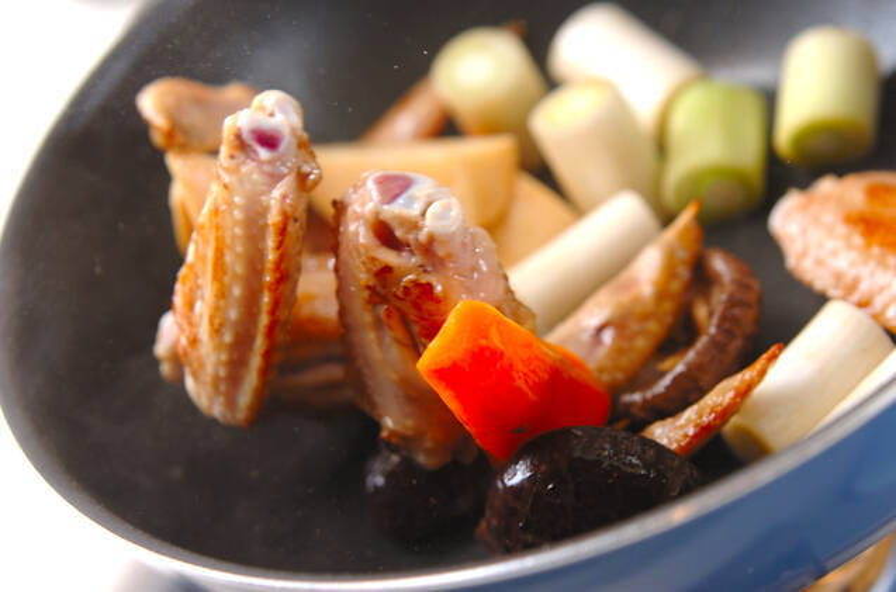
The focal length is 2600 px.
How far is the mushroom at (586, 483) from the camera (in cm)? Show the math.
Opposite edges: (477, 533), (690, 462)
Physical span ≈ 4.5 cm
Span in pixels = sqrt((690 - 477)^2 + (533 - 462)^2) = 225 px
Depth = focal length * physical span / span in pixels = 2600 * 4.5 / 225 = 52.0 cm
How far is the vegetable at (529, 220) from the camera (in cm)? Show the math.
Opposite edges: (499, 258), (569, 205)
Physical span ≈ 2.0 cm
Span in pixels = sqrt((569 - 499)^2 + (258 - 205)^2) = 88 px
Depth = focal length * physical span / span in pixels = 2600 * 2.0 / 88 = 59.1 cm
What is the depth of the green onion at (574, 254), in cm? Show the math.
Opposite edges: (523, 304), (654, 212)
Physical span ≈ 3.5 cm
Span in pixels = sqrt((654 - 523)^2 + (304 - 212)^2) = 160 px
Depth = focal length * physical span / span in pixels = 2600 * 3.5 / 160 = 56.9 cm
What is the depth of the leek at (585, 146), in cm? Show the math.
Opposite edges: (580, 81), (653, 206)
Physical span ≈ 3.3 cm
Span in pixels = sqrt((653 - 580)^2 + (206 - 81)^2) = 145 px
Depth = focal length * physical span / span in pixels = 2600 * 3.3 / 145 = 59.2 cm
